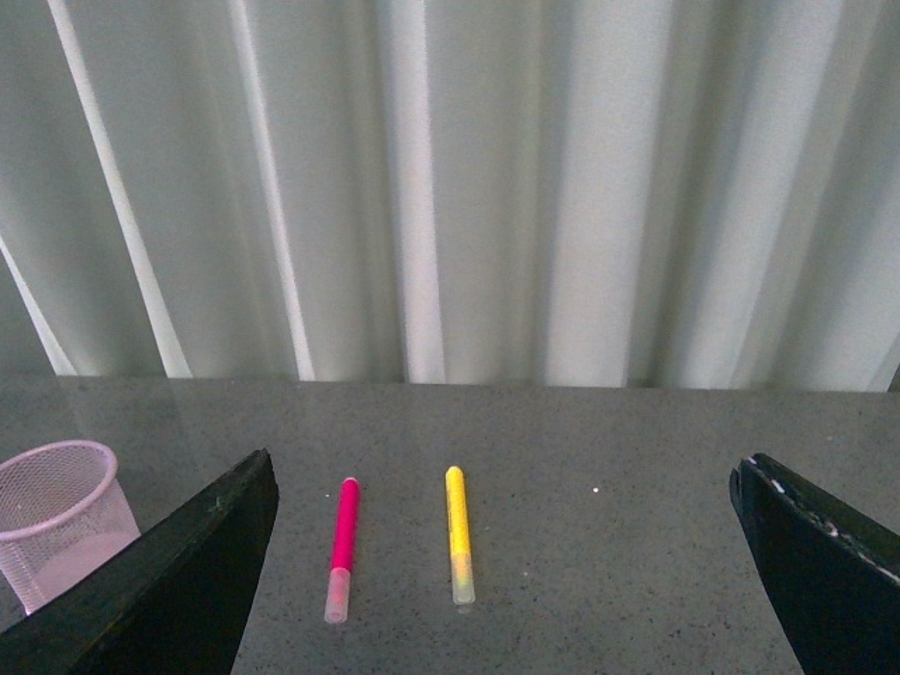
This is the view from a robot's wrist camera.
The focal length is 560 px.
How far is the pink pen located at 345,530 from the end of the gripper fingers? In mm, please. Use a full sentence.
Measured at the fingertips, my distance to the pink pen located at 345,530 is 380 mm.
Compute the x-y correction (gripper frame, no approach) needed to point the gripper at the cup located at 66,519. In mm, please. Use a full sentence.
To line the gripper up with the cup located at 66,519 in its own frame, it should move 239 mm left and 188 mm down.
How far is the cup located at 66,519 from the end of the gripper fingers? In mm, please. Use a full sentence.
Measured at the fingertips, my distance to the cup located at 66,519 is 343 mm.
